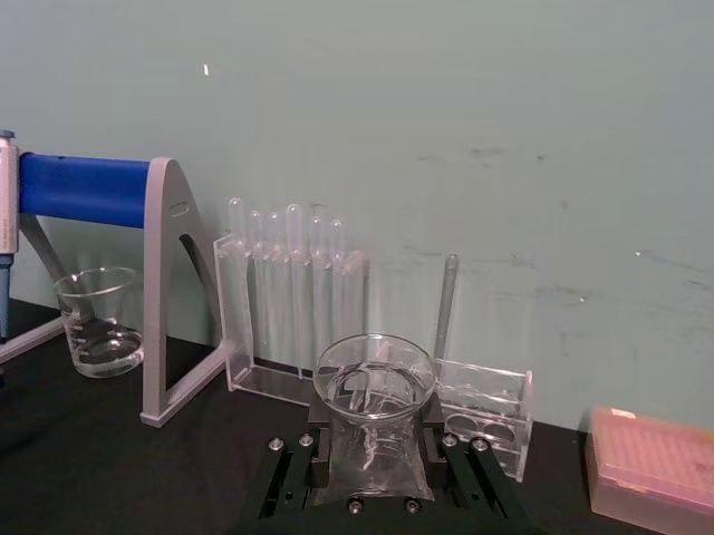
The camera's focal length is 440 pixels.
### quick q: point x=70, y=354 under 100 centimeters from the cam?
yes

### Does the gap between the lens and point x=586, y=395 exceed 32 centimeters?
yes

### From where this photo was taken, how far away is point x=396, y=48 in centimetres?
Looking through the camera, point x=396, y=48 is about 39.9 centimeters away.

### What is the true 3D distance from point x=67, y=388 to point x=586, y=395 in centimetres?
The direct distance between point x=67, y=388 and point x=586, y=395 works out to 58.6 centimeters.

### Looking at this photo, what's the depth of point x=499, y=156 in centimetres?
The distance between the lens and point x=499, y=156 is 39.9 centimeters.

